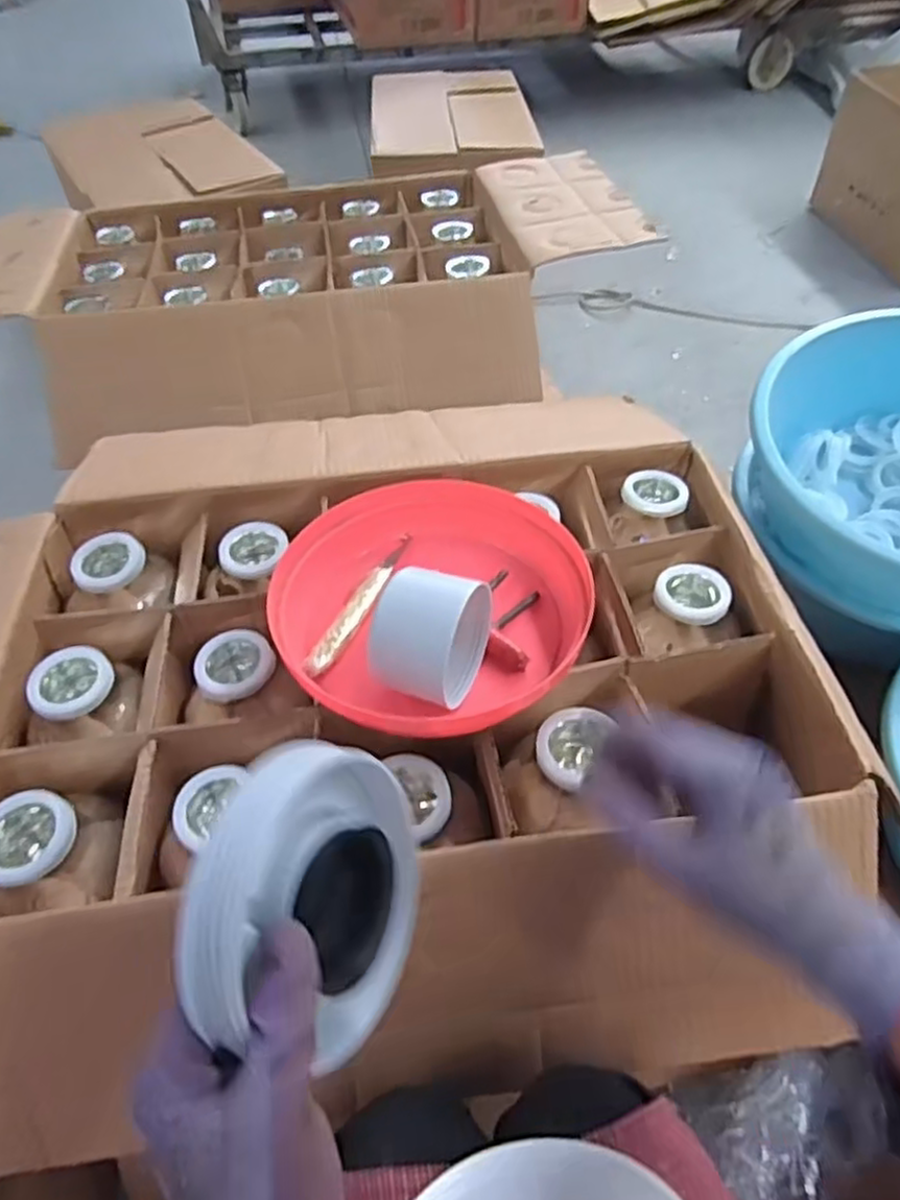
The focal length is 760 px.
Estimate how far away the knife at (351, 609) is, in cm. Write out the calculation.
Edges: (409, 538), (309, 676)
Real size across the line of sight ≈ 13.3 cm
Size in pixels = √((409 - 309)² + (676 - 538)²) = 170 px
Depth = focal length × real size / size in pixels = 760 × 13.3 / 170 = 59.5 cm
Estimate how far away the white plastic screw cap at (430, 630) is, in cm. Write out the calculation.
Edges: (444, 573), (410, 697)
Real size across the line of sight ≈ 8.8 cm
Size in pixels = √((444 - 410)² + (697 - 573)²) = 129 px
Depth = focal length × real size / size in pixels = 760 × 8.8 / 129 = 51.8 cm
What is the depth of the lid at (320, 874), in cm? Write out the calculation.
Edges: (316, 741), (316, 1078)
Real size across the line of sight ≈ 14.1 cm
Size in pixels = 1078 - 741 = 337 px
Depth = focal length × real size / size in pixels = 760 × 14.1 / 337 = 31.8 cm
